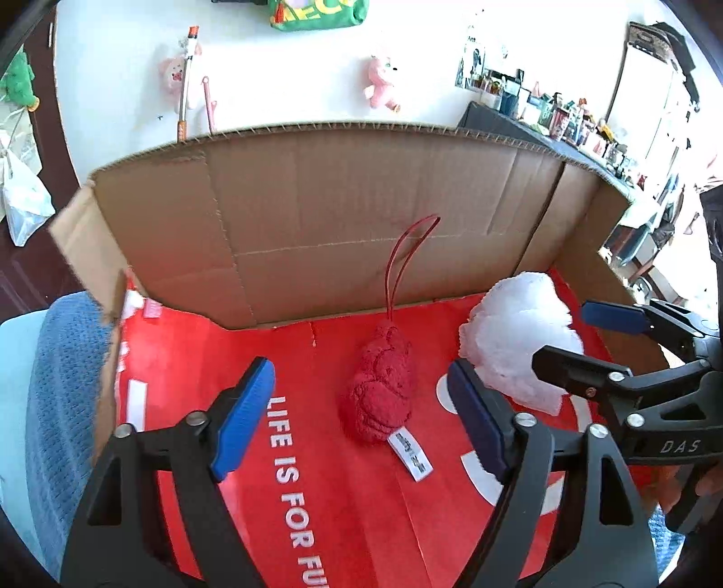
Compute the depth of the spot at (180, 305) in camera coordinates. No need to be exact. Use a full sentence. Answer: From the lens, the spot at (180, 305) is about 6 in away.
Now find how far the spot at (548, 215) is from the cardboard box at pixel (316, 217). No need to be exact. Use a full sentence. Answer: The estimated distance from the spot at (548, 215) to the cardboard box at pixel (316, 217) is 7 in.
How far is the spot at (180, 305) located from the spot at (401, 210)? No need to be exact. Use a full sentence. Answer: The estimated distance from the spot at (401, 210) to the spot at (180, 305) is 6 in.
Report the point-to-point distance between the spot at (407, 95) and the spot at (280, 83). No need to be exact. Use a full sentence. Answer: As the crow flies, the spot at (407, 95) to the spot at (280, 83) is 20 in.
